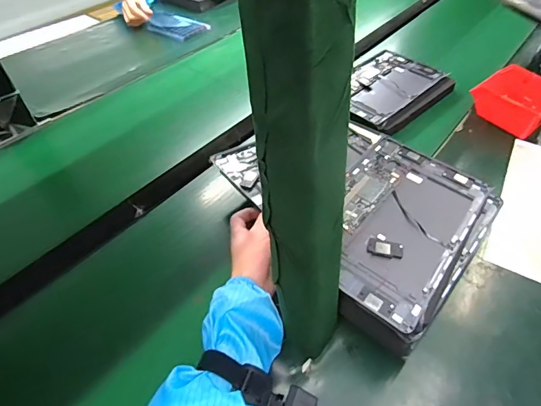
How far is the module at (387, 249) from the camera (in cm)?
45.6
